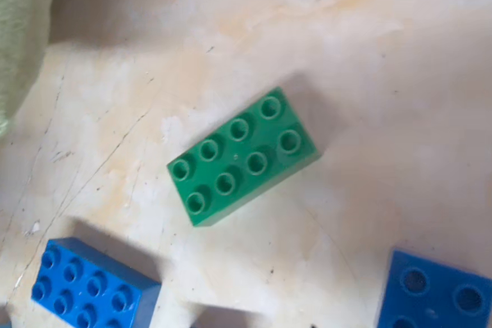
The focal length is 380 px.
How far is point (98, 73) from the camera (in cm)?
23.1
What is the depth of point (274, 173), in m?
0.160
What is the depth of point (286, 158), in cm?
15.9
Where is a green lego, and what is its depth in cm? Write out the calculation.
Pixel: (259, 147)
Opposite edges: (179, 195), (300, 121)
Size in the image = sqrt((300 - 179)**2 + (195 - 121)**2) = 142 px
Real size ~ 6.2 cm
Distance from the camera = focal length * real size / size in the image = 380 * 6.2 / 142 = 16.6 cm
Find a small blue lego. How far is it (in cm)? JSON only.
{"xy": [438, 299], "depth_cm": 13.0}
